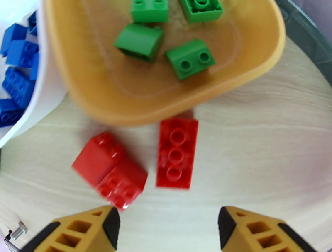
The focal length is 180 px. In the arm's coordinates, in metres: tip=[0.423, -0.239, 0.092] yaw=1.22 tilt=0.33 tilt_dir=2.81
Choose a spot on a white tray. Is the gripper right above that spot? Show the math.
White tray: at (45, 99)
Going straight down, the gripper lands at: (170, 175)
Gap right in the image ≈ -0.098 m
Gap up in the image ≈ 0.069 m
Image right, in the arm's axes = (cos(yaw), sin(yaw)) = (cos(1.22), sin(1.22)) = (0.344, 0.939)
Image up, in the arm's axes = (-sin(yaw), cos(yaw)) = (-0.939, 0.344)
Move = gap right × image right + gap up × image up = -0.098 × (0.344, 0.939) + 0.069 × (-0.939, 0.344) = (-0.099, -0.068) m
Goal = tip + move = (0.423, -0.239) + (-0.099, -0.068) = (0.324, -0.307) m
Distance to move = √((-0.099)² + (-0.068)²) = 0.120 m
Lined up (within 0.02 m)? 0.120 ≥ 0.02, so no
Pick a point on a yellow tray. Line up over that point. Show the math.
Yellow tray: at (265, 62)
Going straight down, the gripper lands at: (170, 175)
Gap right in the image ≈ 0.059 m
Gap up in the image ≈ 0.090 m
Image right, in the arm's axes = (cos(yaw), sin(yaw)) = (cos(1.22), sin(1.22)) = (0.344, 0.939)
Image up, in the arm's axes = (-sin(yaw), cos(yaw)) = (-0.939, 0.344)
Move = gap right × image right + gap up × image up = 0.059 × (0.344, 0.939) + 0.090 × (-0.939, 0.344) = (-0.064, 0.086) m
Goal = tip + move = (0.423, -0.239) + (-0.064, 0.086) = (0.359, -0.153) m
Distance to move = √((-0.064)² + 0.086²) = 0.107 m
Lined up before the move (within 0.02 m)? 0.107 ≥ 0.02, so no
